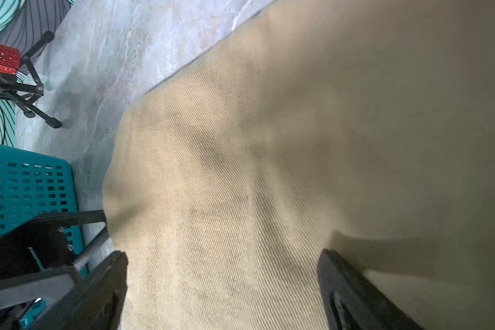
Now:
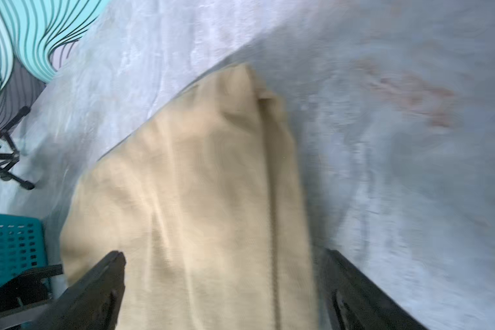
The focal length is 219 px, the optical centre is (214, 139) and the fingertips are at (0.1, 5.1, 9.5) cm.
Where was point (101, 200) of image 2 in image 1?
[166, 142]
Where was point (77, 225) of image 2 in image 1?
[128, 171]
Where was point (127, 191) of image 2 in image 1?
[209, 133]
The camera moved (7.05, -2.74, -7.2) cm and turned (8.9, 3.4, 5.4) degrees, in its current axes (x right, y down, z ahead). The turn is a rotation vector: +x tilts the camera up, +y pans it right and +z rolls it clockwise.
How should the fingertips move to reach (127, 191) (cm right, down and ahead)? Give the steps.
In image 1: (209, 133)
Lens distortion: small
With the camera's turn undone = (209, 133) rotated by (-8.9, -3.4, -5.4) degrees = (197, 168)
Parallax in x = 197 - 127 = 70 px
Pixels from centre = 197 - 214 = -17 px
Depth = (focal length * move right - pixels from centre * move ahead) / parallax = (219 * 7.05 - (-17) * (-7.2)) / 70 = (1543.95 - 122.4) / 70 = 1421.55 / 70 = 20.3 cm
Right of the camera ~ -8.1 cm
Down from the camera ~ 4.6 cm
From the fingertips = (right, down, depth) - fingertips = (-8.1, 4.6, 20.3) - (0.1, 5.1, 9.5) = (-8.2, -0.5, 10.8) cm
Is that point where the fingertips would close? no
